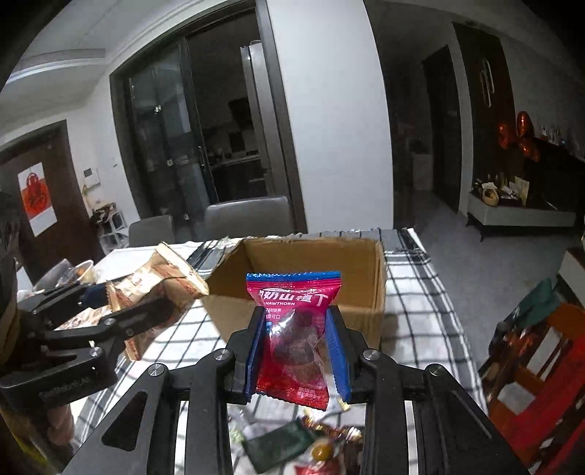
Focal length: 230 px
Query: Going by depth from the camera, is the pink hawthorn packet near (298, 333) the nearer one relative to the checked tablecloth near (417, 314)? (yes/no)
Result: Yes.
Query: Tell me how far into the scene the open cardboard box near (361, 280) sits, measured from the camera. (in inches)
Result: 14.1 in.
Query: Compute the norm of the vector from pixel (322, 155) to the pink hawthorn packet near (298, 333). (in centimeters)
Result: 132.9 cm.
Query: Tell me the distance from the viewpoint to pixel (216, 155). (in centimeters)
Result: 350.6 cm.
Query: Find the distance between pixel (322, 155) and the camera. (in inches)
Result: 50.1 in.
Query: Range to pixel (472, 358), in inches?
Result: 9.5 in.
